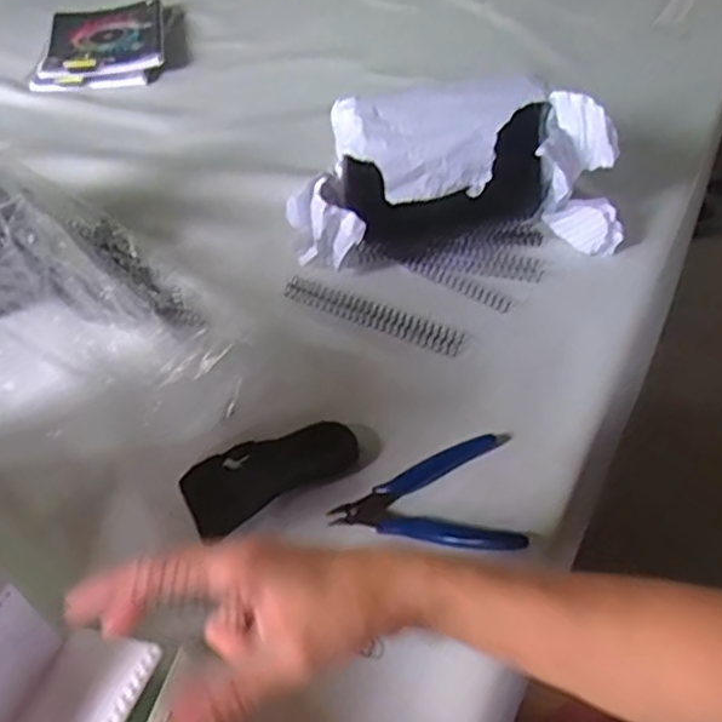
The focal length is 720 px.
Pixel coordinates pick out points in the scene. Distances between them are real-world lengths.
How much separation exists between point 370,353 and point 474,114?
0.693 feet

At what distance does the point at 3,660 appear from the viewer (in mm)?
374

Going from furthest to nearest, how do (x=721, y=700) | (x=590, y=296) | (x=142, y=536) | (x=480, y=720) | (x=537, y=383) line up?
1. (x=590, y=296)
2. (x=537, y=383)
3. (x=142, y=536)
4. (x=480, y=720)
5. (x=721, y=700)

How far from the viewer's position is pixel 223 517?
48.3cm

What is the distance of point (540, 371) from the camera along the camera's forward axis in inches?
21.88

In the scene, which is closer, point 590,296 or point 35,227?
point 35,227

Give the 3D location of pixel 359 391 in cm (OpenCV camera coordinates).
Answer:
(-0.1, 2.3, 53.8)

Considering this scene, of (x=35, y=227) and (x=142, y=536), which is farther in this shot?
(x=35, y=227)

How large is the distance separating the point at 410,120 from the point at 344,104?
5.9 cm

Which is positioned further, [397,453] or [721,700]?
[397,453]

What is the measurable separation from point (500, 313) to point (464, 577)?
0.991ft

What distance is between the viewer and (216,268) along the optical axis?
2.145ft

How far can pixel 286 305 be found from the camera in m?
0.612

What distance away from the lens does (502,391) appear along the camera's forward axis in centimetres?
53.2

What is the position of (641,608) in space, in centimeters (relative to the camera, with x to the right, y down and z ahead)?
(12.6, 11.2, 32.5)

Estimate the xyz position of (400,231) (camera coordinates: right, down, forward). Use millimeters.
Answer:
(34, -112, 624)

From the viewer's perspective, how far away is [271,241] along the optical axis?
25.63 inches

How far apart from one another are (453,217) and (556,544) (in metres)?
0.308

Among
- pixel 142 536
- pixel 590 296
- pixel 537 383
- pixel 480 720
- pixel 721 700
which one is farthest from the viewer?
pixel 590 296

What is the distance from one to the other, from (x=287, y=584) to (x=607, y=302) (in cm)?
40.8

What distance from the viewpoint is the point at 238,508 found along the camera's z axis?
19.20 inches

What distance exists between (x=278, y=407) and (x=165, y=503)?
0.349ft

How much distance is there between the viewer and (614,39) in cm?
98.3
